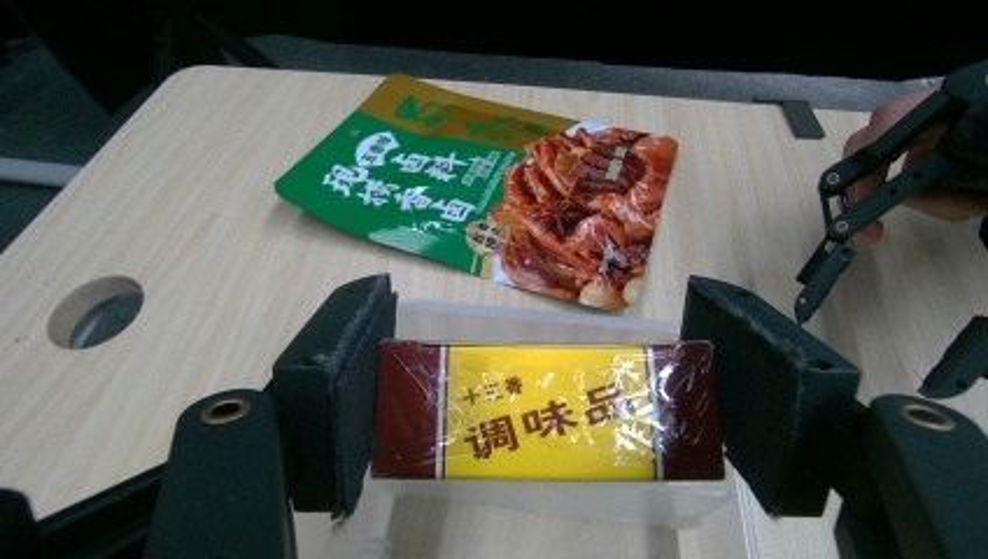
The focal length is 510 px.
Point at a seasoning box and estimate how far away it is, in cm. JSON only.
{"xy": [546, 413], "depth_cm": 8.5}
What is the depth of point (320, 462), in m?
0.068
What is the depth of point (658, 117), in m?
0.385
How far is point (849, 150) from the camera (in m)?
0.254
